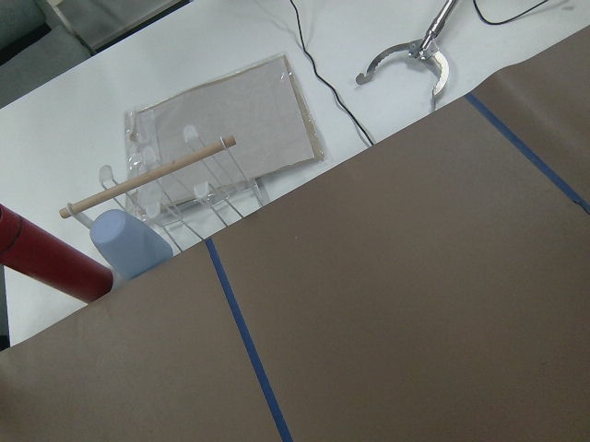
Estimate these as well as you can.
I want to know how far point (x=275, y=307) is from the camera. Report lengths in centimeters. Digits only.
51.3
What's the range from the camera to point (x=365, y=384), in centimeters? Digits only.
44.9
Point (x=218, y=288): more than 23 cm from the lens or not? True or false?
true
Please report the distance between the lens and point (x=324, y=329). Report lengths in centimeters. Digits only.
48.6
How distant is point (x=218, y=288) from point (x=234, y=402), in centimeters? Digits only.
13.8
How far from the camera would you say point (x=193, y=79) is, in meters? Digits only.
0.898
